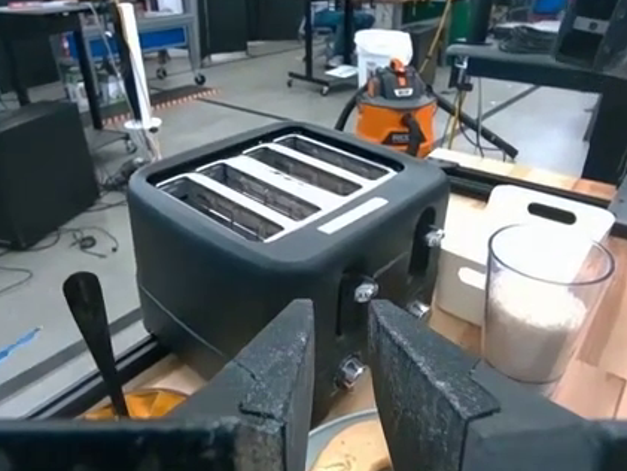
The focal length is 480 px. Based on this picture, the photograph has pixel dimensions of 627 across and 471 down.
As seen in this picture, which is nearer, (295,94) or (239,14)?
(295,94)

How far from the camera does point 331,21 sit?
184.07 inches

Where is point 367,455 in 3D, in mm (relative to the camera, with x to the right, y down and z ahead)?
(38, 157, 346)

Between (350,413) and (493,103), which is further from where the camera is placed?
(493,103)

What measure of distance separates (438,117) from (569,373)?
2803 millimetres

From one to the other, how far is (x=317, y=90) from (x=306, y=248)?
4.32m

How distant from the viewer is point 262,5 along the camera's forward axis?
17.472ft

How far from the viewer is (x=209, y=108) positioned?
411.2 centimetres

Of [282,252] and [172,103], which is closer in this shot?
[282,252]

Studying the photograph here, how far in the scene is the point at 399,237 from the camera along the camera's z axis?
393 mm

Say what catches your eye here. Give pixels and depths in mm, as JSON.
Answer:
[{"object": "spoon handle", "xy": [93, 334], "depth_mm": 269}]

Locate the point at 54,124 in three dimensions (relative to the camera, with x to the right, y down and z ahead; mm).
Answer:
(-1239, -530, 2254)

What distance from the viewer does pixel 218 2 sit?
5.04 meters

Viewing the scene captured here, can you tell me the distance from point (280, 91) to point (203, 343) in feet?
14.17

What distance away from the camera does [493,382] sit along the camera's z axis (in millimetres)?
69

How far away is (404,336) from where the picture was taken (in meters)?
0.09

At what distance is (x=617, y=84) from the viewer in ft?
3.13

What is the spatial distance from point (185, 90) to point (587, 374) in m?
4.54
